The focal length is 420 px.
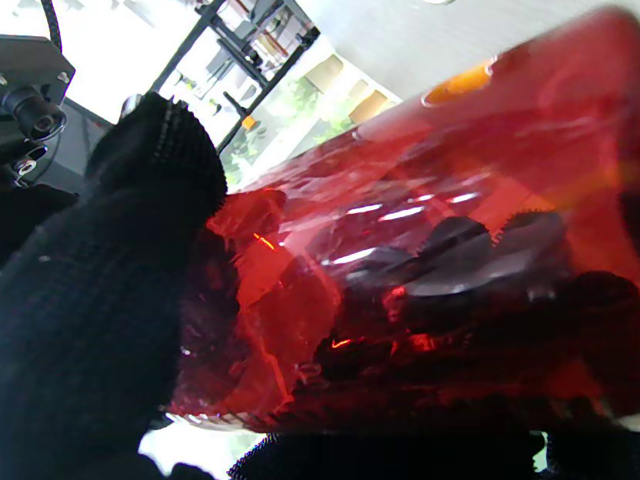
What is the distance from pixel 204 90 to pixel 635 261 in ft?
8.48

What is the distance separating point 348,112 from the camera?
2.975 ft

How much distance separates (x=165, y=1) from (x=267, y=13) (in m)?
0.90

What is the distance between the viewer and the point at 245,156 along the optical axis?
1.02 metres

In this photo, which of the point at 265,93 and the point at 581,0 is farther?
the point at 265,93

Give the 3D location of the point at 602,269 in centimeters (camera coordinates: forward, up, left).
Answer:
(5.9, -0.4, -4.2)

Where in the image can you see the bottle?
[481,231]

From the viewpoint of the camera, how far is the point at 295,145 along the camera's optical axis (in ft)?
3.13

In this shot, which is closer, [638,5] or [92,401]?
[92,401]

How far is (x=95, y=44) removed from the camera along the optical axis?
2.90 metres

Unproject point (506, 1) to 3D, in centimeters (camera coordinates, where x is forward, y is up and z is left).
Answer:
(25.0, 14.1, -11.1)

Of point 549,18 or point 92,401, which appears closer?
point 92,401

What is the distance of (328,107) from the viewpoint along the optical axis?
93.2 centimetres

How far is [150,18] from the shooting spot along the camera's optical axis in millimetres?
2814

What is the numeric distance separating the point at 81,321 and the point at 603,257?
0.07m

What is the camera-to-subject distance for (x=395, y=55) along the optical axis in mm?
544

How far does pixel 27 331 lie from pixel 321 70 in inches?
39.09

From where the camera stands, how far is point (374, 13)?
485 millimetres
